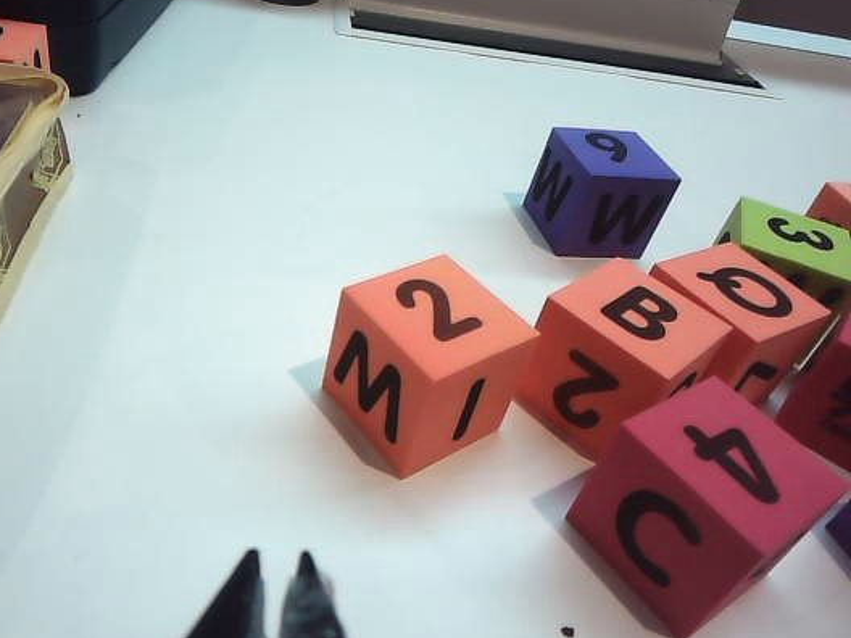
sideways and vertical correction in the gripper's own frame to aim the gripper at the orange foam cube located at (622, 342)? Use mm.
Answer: It's 104 mm to the right and 62 mm down.
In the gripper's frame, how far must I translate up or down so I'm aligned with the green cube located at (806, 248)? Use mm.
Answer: For the arm to point straight at the green cube located at (806, 248), its up/down shift in the gripper frame is 66 mm down.
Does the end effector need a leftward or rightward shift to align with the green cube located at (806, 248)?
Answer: Should be right.
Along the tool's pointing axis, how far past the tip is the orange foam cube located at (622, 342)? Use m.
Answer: Around 0.152 m to go.
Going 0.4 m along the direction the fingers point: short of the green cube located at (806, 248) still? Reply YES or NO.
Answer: NO
